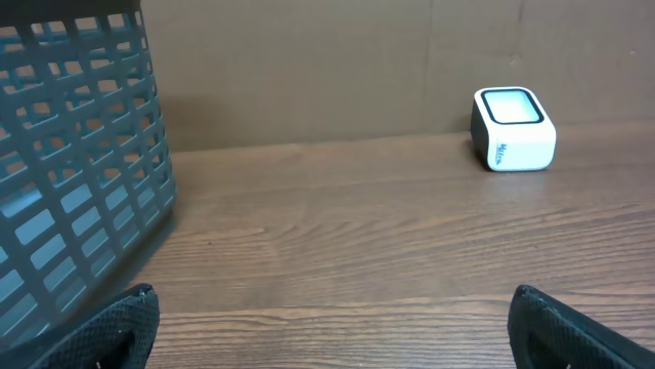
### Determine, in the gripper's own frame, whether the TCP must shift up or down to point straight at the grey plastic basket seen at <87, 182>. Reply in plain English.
In the gripper's frame, the vertical direction toward the grey plastic basket seen at <87, 182> is down.

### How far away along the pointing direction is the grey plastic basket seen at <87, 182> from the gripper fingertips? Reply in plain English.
The axial distance from the jaws to the grey plastic basket seen at <87, 182> is 16.5 cm.

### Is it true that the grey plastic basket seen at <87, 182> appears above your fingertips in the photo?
Yes.

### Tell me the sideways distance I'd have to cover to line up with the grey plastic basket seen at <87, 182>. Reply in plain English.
Compared with the fingertips, the grey plastic basket seen at <87, 182> sits off to the side by 19.2 cm to the left.

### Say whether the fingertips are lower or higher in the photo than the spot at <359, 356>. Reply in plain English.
In the photo, the fingertips appear higher than the spot at <359, 356>.

